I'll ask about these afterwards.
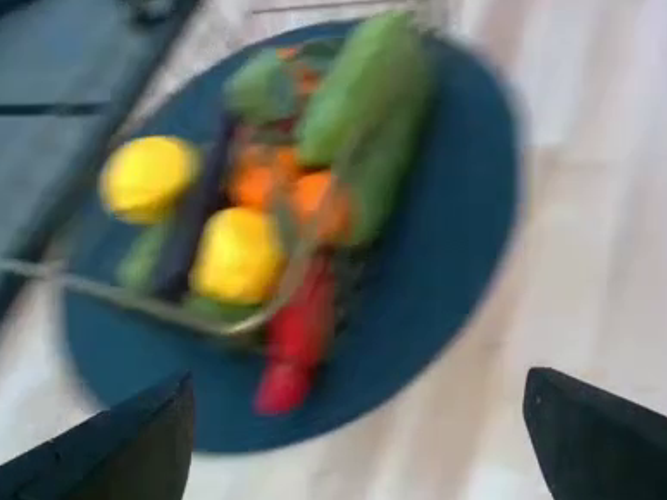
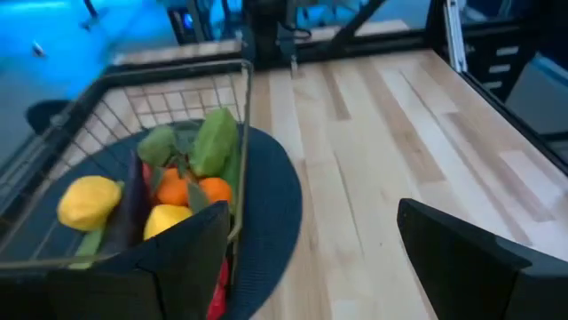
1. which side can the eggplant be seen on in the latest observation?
left
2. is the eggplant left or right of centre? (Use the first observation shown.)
left
